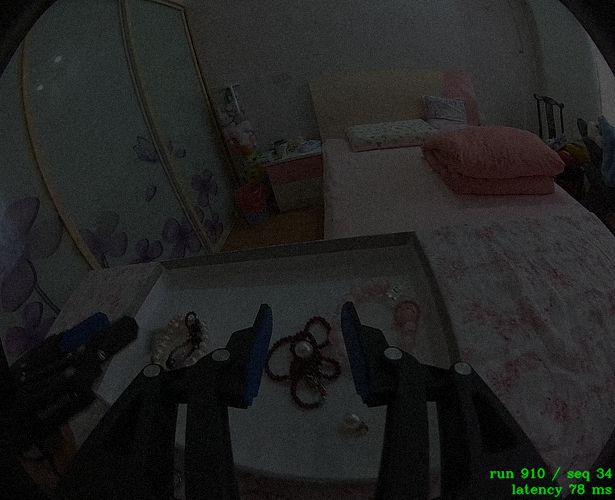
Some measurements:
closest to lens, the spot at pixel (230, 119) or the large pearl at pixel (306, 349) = large pearl at pixel (306, 349)
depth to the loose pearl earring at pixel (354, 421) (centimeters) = 12
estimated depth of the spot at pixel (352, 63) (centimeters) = 149
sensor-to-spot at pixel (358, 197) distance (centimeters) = 102
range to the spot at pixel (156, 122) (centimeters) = 108
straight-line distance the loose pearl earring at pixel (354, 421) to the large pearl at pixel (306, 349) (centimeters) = 7
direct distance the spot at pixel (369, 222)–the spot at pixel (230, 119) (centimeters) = 152
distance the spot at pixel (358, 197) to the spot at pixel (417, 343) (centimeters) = 93
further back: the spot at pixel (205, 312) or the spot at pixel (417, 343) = spot at pixel (205, 312)
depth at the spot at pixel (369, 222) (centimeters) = 86
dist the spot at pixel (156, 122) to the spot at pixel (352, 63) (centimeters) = 155
